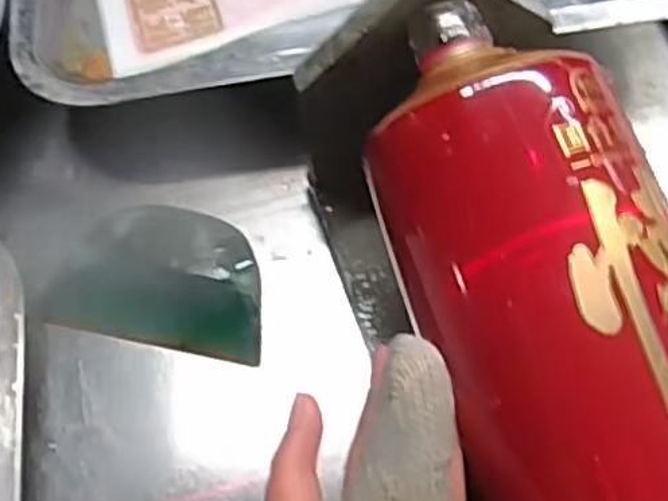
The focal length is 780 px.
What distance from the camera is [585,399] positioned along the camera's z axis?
7.67 inches

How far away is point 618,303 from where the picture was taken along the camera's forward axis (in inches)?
7.59

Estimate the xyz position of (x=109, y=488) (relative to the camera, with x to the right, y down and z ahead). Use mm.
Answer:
(-84, 90, 320)

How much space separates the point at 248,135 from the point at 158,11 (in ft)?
0.22

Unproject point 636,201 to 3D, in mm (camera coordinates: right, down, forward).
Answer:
(82, -13, 204)

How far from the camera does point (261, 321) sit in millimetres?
340

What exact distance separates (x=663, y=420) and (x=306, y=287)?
184 millimetres

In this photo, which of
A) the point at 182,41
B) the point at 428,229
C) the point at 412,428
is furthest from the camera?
the point at 182,41

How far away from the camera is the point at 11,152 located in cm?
38.2

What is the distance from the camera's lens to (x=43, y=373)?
1.117ft

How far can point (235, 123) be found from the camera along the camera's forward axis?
1.211 ft

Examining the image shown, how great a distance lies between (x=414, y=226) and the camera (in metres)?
0.23

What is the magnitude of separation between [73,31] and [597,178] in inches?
9.76

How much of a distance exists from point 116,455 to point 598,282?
21.2cm

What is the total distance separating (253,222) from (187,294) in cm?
4.3

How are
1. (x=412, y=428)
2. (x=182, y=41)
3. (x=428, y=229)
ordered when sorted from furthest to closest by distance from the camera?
(x=182, y=41) → (x=428, y=229) → (x=412, y=428)

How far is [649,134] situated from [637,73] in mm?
37

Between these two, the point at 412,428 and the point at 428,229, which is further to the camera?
the point at 428,229

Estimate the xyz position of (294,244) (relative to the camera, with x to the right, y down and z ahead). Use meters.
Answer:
(-0.017, -0.003, 0.355)

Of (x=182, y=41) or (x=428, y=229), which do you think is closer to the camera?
(x=428, y=229)

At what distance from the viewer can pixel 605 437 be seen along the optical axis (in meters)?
0.19

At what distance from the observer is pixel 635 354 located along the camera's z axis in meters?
0.19
